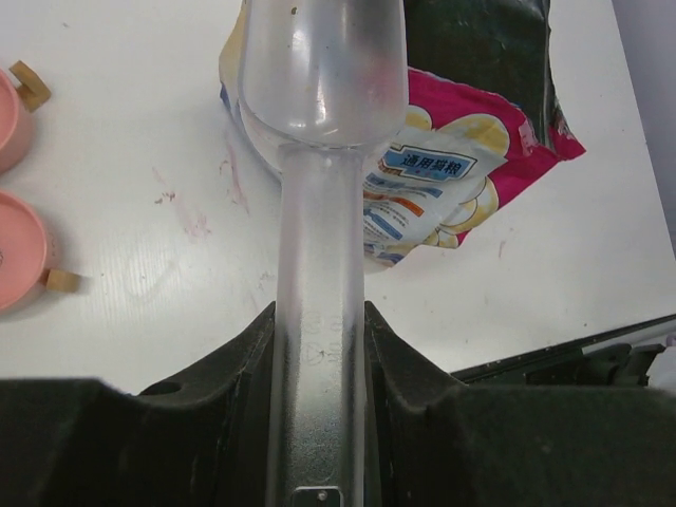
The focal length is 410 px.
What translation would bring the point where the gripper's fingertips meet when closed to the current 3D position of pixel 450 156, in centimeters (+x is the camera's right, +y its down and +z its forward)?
(8.7, -9.3, 15.3)

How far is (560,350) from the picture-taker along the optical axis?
617mm

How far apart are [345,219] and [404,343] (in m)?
0.046

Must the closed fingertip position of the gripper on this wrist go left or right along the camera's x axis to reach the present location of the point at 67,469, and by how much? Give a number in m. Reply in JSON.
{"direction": "left", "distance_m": 0.016}

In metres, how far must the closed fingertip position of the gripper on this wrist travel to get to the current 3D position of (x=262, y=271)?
0.374

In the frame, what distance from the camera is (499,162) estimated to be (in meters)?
0.303

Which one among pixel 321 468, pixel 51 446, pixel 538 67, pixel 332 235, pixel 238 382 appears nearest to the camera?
pixel 51 446

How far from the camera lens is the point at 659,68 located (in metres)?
0.712

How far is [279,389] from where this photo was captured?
114 mm

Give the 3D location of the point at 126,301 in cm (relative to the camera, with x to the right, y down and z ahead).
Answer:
(-24.3, 4.9, 46.6)

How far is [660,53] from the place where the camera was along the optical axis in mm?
707

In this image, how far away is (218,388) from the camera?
0.074m

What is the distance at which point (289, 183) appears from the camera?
0.134 meters

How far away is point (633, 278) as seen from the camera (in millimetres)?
675

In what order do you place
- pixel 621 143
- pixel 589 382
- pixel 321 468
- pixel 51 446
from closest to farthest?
1. pixel 51 446
2. pixel 321 468
3. pixel 589 382
4. pixel 621 143

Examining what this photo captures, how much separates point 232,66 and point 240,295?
0.831 ft

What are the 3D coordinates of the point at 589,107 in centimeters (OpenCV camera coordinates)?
(42.4, -25.8, 69.7)

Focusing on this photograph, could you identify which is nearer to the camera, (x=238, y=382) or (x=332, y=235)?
(x=238, y=382)

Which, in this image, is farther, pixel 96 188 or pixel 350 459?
pixel 96 188

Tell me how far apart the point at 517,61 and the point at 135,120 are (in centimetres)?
42.6

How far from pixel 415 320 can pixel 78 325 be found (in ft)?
1.325

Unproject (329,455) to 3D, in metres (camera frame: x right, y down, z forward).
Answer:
(-0.003, 0.051, 0.106)

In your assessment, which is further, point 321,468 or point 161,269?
point 161,269

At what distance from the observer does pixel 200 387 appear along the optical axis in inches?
2.97

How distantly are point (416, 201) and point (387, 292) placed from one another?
0.219m

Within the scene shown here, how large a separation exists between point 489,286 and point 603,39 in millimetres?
515

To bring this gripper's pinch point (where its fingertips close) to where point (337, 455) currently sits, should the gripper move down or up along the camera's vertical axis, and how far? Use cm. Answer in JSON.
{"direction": "down", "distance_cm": 3.2}
